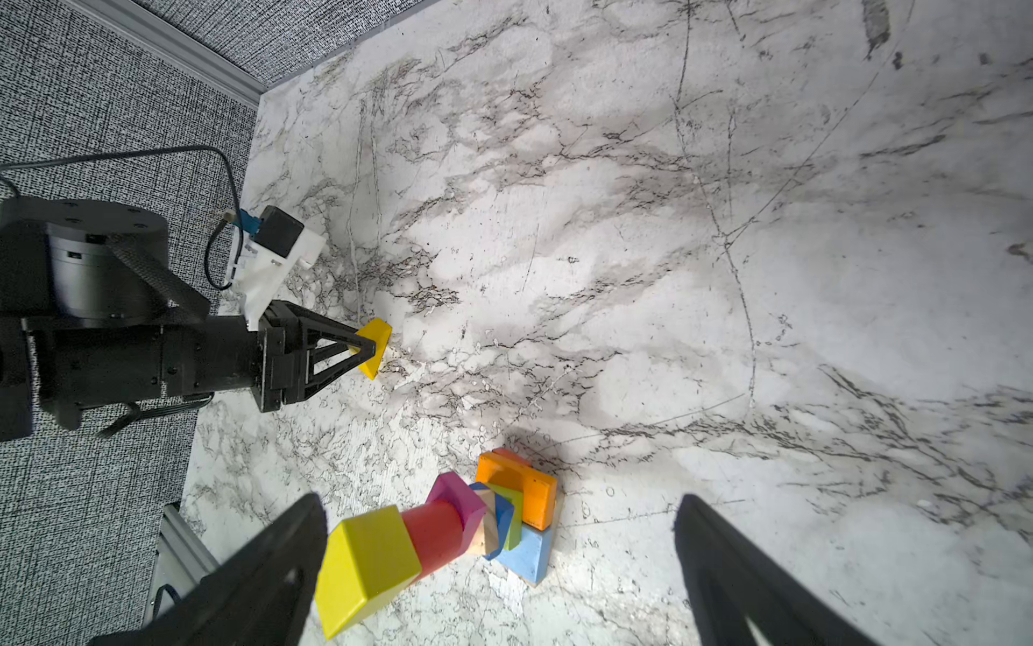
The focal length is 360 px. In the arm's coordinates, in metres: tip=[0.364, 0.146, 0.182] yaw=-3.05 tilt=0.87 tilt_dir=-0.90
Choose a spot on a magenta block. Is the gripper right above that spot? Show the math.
Magenta block: pixel (450, 490)
Where the gripper would land: (639, 445)
Gap right in the picture: about -0.085 m
Gap up in the picture: about -0.018 m
Picture right, in the arm's axes = (cos(yaw), sin(yaw)) = (cos(-3.05), sin(-3.05)) = (-0.996, -0.091)
Picture up, in the arm's axes = (-sin(yaw), cos(yaw)) = (0.091, -0.996)
Move = gap right * picture right + gap up * picture up = -0.085 * (-0.996, -0.091) + (-0.018) * (0.091, -0.996) = (0.083, 0.026) m
Goal = tip + move = (0.364, 0.146) + (0.083, 0.026) = (0.447, 0.172) m
Distance to move = sqrt(0.083^2 + 0.026^2) = 0.087 m
Lined up (within 0.02 m)? 0.087 >= 0.02, so no
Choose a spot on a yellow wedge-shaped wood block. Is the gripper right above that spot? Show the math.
Yellow wedge-shaped wood block: pixel (371, 561)
Where the gripper would land: (639, 445)
Gap right in the picture: about -0.074 m
Gap up in the picture: about -0.030 m
Picture right, in the arm's axes = (cos(yaw), sin(yaw)) = (cos(-3.05), sin(-3.05)) = (-0.996, -0.091)
Picture up, in the arm's axes = (-sin(yaw), cos(yaw)) = (0.091, -0.996)
Move = gap right * picture right + gap up * picture up = -0.074 * (-0.996, -0.091) + (-0.030) * (0.091, -0.996) = (0.071, 0.037) m
Goal = tip + move = (0.364, 0.146) + (0.071, 0.037) = (0.435, 0.183) m
Distance to move = sqrt(0.071^2 + 0.037^2) = 0.080 m
Lined up (within 0.02 m)? 0.080 >= 0.02, so no
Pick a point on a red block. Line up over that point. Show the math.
Red block: pixel (432, 521)
Where the gripper would land: (639, 445)
Gap right in the picture: about -0.080 m
Gap up in the picture: about -0.028 m
Picture right, in the arm's axes = (cos(yaw), sin(yaw)) = (cos(-3.05), sin(-3.05)) = (-0.996, -0.091)
Picture up, in the arm's axes = (-sin(yaw), cos(yaw)) = (0.091, -0.996)
Move = gap right * picture right + gap up * picture up = -0.080 * (-0.996, -0.091) + (-0.028) * (0.091, -0.996) = (0.077, 0.035) m
Goal = tip + move = (0.364, 0.146) + (0.077, 0.035) = (0.441, 0.181) m
Distance to move = sqrt(0.077^2 + 0.035^2) = 0.085 m
Already lined up (within 0.02 m)? 0.085 >= 0.02, so no
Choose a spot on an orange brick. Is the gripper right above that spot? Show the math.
Orange brick: pixel (500, 472)
Where the gripper would land: (639, 445)
Gap right in the picture: about -0.089 m
Gap up in the picture: about -0.019 m
Picture right, in the arm's axes = (cos(yaw), sin(yaw)) = (cos(-3.05), sin(-3.05)) = (-0.996, -0.091)
Picture up, in the arm's axes = (-sin(yaw), cos(yaw)) = (0.091, -0.996)
Move = gap right * picture right + gap up * picture up = -0.089 * (-0.996, -0.091) + (-0.019) * (0.091, -0.996) = (0.087, 0.027) m
Goal = tip + move = (0.364, 0.146) + (0.087, 0.027) = (0.451, 0.173) m
Distance to move = sqrt(0.087^2 + 0.027^2) = 0.091 m
Lined up (within 0.02 m)? 0.091 >= 0.02, so no
